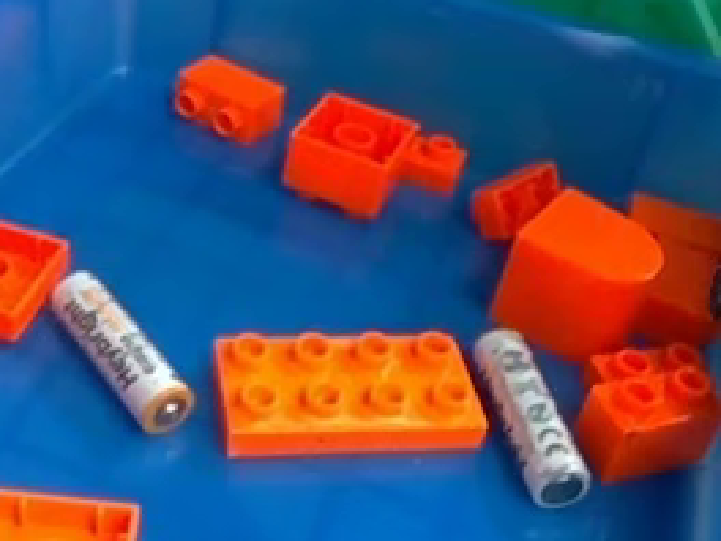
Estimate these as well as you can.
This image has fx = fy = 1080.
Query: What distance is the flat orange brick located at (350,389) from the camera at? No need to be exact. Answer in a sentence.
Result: From where the picture was taken, the flat orange brick located at (350,389) is about 25cm away.
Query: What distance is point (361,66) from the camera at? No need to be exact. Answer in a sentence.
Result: From where the picture was taken, point (361,66) is about 34cm away.
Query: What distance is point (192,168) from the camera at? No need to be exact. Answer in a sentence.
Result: From where the picture was taken, point (192,168) is about 32cm away.
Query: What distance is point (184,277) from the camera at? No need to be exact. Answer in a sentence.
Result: From where the picture was taken, point (184,277) is about 28cm away.
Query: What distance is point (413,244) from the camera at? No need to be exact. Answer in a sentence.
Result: From where the picture was taken, point (413,244) is about 32cm away.
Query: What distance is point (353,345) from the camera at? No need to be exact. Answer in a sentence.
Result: From where the picture was taken, point (353,345) is about 26cm away.
